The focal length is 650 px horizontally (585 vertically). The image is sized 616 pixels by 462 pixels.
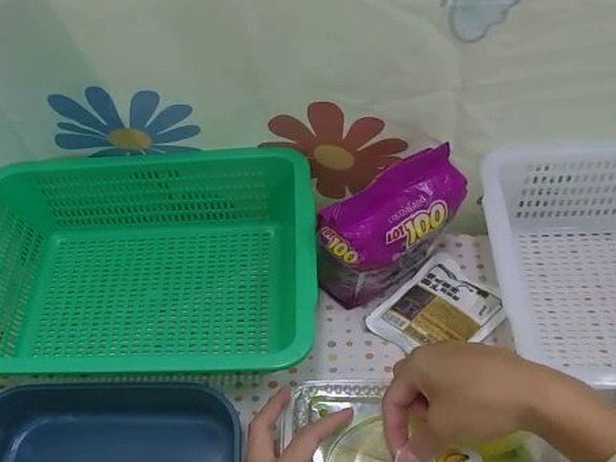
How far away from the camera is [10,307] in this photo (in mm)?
666

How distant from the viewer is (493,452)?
54.5 cm

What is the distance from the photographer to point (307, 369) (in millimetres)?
627

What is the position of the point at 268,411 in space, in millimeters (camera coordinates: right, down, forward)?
(-32, 161, 511)

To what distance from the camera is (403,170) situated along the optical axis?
0.57 meters

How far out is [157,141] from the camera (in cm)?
65.7

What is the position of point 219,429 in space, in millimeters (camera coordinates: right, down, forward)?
(-81, 204, 583)

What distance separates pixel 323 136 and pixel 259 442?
0.32 m

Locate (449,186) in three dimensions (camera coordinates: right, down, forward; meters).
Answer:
(0.123, -0.043, 0.585)

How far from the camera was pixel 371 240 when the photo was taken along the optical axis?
22.07 inches

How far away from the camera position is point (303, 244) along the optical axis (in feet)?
1.93

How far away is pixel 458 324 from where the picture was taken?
62.5 cm

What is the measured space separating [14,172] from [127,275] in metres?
0.18

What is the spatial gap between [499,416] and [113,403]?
1.187ft

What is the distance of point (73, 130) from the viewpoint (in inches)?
25.66
